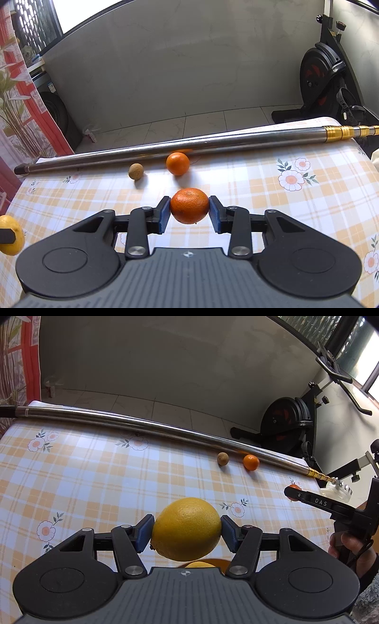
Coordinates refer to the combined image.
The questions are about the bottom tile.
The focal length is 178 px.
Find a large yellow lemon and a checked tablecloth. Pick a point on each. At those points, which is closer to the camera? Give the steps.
Large yellow lemon: pixel (186, 529), depth ≈ 11.2 cm
Checked tablecloth: pixel (94, 481), depth ≈ 25.7 cm
Depths: 11.2 < 25.7
Answer: large yellow lemon
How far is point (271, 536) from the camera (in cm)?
9.0
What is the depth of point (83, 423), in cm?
31.1
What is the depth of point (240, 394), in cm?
129.6
